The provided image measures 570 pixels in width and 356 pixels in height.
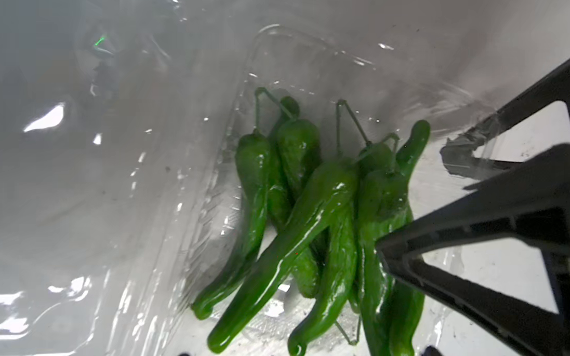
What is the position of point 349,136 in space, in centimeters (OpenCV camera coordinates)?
(3.9, -2.3, 20.5)

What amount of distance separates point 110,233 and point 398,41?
19.3cm

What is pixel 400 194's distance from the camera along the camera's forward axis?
0.16 metres

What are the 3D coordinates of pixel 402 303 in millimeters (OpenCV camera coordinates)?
(57, 56, 166)

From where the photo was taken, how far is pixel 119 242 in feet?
0.64

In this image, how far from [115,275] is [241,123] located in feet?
0.34

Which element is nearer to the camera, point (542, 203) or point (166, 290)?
point (542, 203)

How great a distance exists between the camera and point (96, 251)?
19.5 centimetres

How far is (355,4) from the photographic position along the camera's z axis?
0.653 ft

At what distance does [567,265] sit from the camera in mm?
88

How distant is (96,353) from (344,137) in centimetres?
18.0

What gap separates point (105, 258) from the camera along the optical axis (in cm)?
19.6

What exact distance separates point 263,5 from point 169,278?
153 mm

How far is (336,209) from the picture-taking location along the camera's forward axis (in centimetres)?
16.5

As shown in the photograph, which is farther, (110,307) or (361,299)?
(110,307)

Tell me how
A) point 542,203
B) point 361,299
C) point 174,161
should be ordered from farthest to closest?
1. point 174,161
2. point 361,299
3. point 542,203

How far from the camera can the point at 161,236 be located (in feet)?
0.65

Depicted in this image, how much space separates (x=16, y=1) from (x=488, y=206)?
0.755ft

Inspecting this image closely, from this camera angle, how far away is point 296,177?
0.17 m

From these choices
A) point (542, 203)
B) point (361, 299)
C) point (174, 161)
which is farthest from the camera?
point (174, 161)

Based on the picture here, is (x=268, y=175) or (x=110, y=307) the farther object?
(x=110, y=307)

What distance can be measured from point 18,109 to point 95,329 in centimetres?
11.7

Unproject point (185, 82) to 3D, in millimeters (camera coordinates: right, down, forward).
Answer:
(-54, -49, 193)
